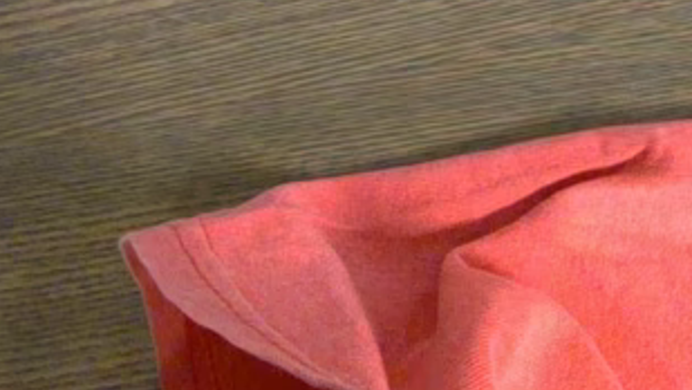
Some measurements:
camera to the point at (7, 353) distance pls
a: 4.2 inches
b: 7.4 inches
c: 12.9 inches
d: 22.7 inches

b

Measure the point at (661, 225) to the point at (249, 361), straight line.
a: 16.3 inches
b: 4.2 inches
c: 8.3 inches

b

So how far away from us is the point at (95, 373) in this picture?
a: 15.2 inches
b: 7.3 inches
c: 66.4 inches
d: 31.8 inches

b

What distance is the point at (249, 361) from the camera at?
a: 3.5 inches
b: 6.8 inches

b

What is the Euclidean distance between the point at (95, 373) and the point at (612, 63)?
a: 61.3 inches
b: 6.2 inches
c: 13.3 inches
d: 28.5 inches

b

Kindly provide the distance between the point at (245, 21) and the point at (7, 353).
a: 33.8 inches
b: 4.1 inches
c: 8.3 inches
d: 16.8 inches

b

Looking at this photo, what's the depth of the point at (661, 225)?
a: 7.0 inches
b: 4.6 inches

a

